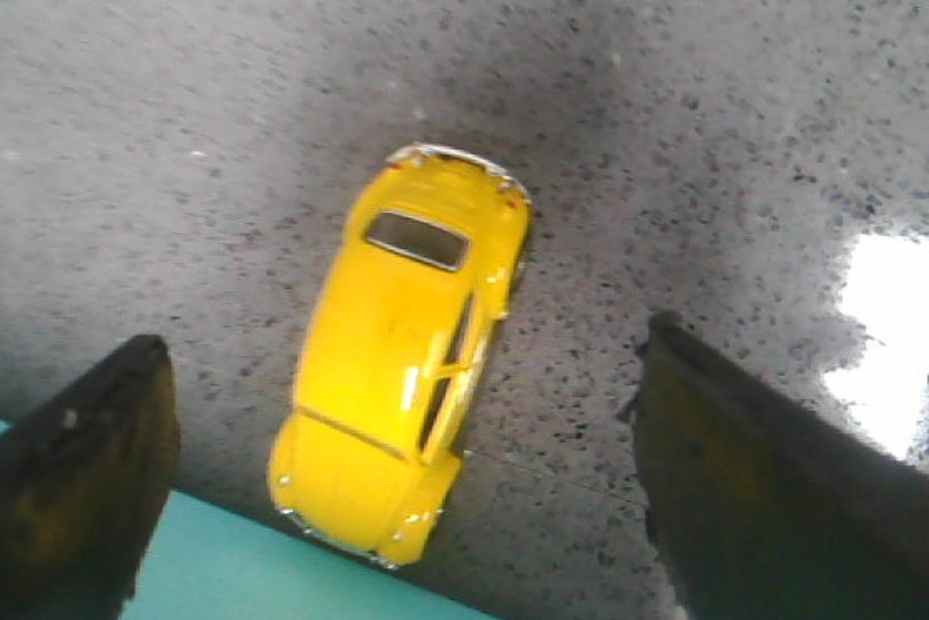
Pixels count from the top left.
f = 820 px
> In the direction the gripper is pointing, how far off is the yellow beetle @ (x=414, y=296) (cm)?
Roughly 6.5 cm.
